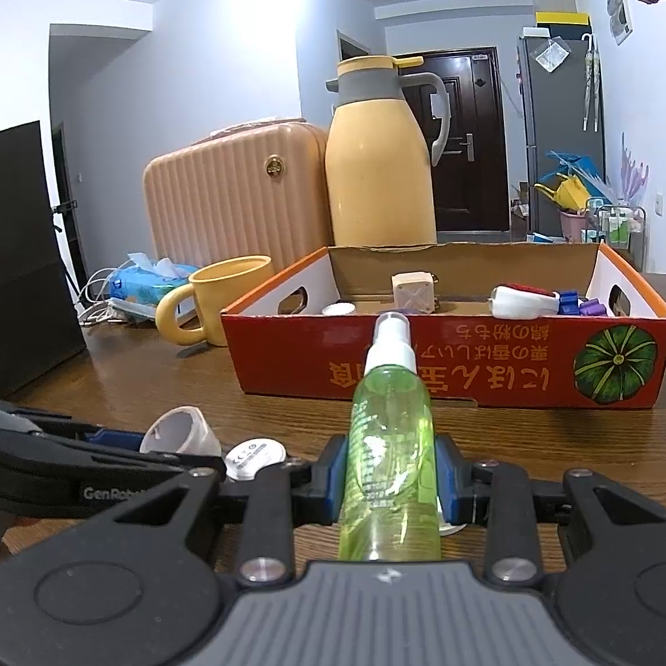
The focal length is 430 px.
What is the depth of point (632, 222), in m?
1.69
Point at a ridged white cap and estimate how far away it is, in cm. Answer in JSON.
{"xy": [391, 347], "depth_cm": 16.9}
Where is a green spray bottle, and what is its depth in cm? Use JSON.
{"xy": [388, 521], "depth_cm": 10.6}
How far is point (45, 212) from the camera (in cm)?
39.3
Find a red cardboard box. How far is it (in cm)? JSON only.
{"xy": [560, 360], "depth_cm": 25.9}
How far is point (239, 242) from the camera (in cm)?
56.5
